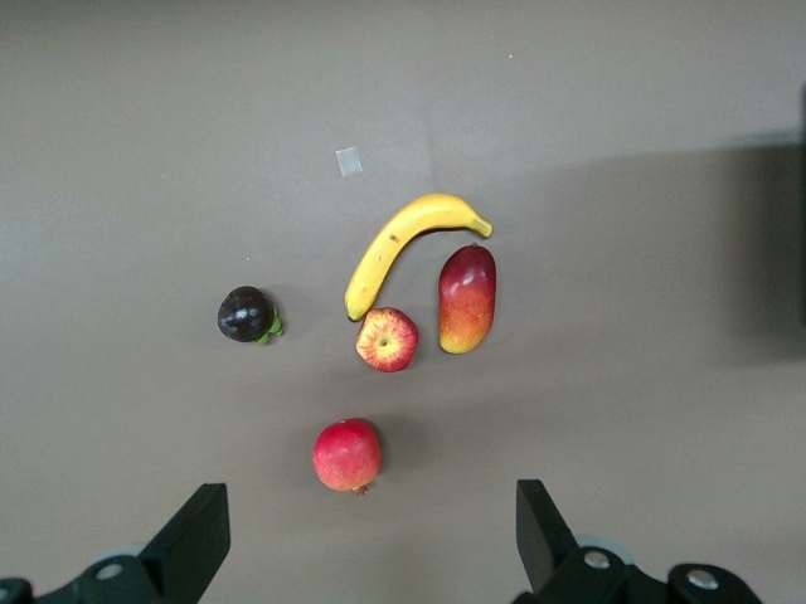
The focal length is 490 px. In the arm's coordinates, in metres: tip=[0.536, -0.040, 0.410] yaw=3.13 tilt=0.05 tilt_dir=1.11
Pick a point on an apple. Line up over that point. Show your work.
Apple: at (387, 339)
Going straight down, the gripper lands at: (404, 320)
Offset right in the image ≈ -0.019 m
Offset up in the image ≈ -0.018 m
Image right, in the arm's axes = (cos(yaw), sin(yaw)) = (cos(3.13), sin(3.13)) = (-1.000, 0.012)
Image up, in the arm's axes = (-sin(yaw), cos(yaw)) = (-0.012, -1.000)
Move = offset right · image right + offset up · image up = -0.019 · (-1.000, 0.012) + (-0.018) · (-0.012, -1.000) = (0.019, 0.018) m
Goal = tip + move = (0.536, -0.040) + (0.019, 0.018) = (0.555, -0.022) m
Distance to move = √(0.019² + 0.018²) = 0.026 m
Lined up before the move (within 0.02 m)? 0.026 ≥ 0.02, so no
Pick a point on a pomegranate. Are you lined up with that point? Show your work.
Pomegranate: at (345, 447)
Going straight down, the gripper lands at: (404, 320)
Offset right in the image ≈ -0.067 m
Offset up in the image ≈ -0.139 m
Image right, in the arm's axes = (cos(yaw), sin(yaw)) = (cos(3.13), sin(3.13)) = (-1.000, 0.012)
Image up, in the arm's axes = (-sin(yaw), cos(yaw)) = (-0.012, -1.000)
Move = offset right · image right + offset up · image up = -0.067 · (-1.000, 0.012) + (-0.139) · (-0.012, -1.000) = (0.069, 0.138) m
Goal = tip + move = (0.536, -0.040) + (0.069, 0.138) = (0.605, 0.098) m
Distance to move = √(0.069² + 0.138²) = 0.154 m
Lined up (within 0.02 m)? 0.154 ≥ 0.02, so no
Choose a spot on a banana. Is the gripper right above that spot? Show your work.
Banana: at (437, 210)
Going straight down, the gripper lands at: (404, 320)
Offset right in the image ≈ 0.038 m
Offset up in the image ≈ 0.117 m
Image right, in the arm's axes = (cos(yaw), sin(yaw)) = (cos(3.13), sin(3.13)) = (-1.000, 0.012)
Image up, in the arm's axes = (-sin(yaw), cos(yaw)) = (-0.012, -1.000)
Move = offset right · image right + offset up · image up = 0.038 · (-1.000, 0.012) + 0.117 · (-0.012, -1.000) = (-0.039, -0.117) m
Goal = tip + move = (0.536, -0.040) + (-0.039, -0.117) = (0.497, -0.157) m
Distance to move = √((-0.039)² + (-0.117)²) = 0.123 m
Lined up (within 0.02 m)? 0.123 ≥ 0.02, so no
